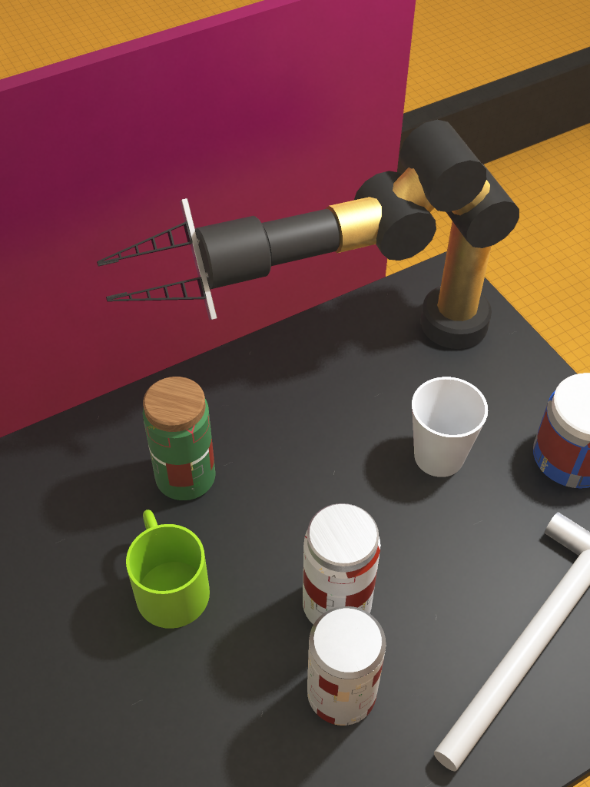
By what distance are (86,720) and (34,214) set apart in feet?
1.844

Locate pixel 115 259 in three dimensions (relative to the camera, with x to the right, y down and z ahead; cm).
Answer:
(-17.3, -12.9, 94.1)

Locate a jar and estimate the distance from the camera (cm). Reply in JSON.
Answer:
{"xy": [179, 437], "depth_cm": 96.4}

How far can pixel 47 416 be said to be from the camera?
4.534 feet

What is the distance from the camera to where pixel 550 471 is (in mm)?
1067

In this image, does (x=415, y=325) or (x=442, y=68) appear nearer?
(x=415, y=325)

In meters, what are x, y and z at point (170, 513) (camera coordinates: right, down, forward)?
(-0.134, 0.130, 1.052)

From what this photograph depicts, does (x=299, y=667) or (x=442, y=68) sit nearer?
(x=299, y=667)

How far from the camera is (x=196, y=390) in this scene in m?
0.975

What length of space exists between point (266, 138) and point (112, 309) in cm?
30.2

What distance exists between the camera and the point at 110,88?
1.055 meters

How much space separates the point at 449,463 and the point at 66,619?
42.9 cm

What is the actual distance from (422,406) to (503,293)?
1303 mm

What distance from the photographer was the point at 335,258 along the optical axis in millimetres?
1461

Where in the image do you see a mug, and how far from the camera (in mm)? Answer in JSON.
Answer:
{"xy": [168, 569], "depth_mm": 1006}

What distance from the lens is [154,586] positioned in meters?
0.994

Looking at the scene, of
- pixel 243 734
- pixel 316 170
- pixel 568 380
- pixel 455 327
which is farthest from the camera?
pixel 316 170

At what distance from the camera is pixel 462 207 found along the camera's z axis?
102.7cm

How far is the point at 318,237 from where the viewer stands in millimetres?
980
